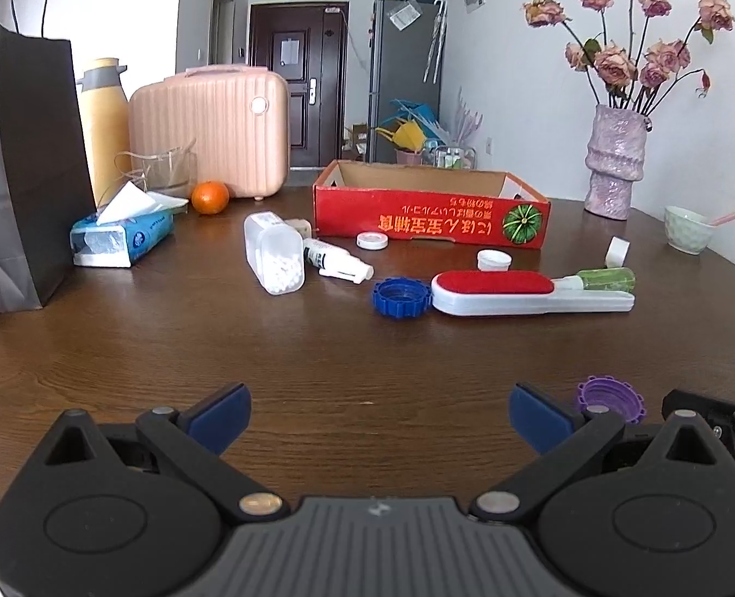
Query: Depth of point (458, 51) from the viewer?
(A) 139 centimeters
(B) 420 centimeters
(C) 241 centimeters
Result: C
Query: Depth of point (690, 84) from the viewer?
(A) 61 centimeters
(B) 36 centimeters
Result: A
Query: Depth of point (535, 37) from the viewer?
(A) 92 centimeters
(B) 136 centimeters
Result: B
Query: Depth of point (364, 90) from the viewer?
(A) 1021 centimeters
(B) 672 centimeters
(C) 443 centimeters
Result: C
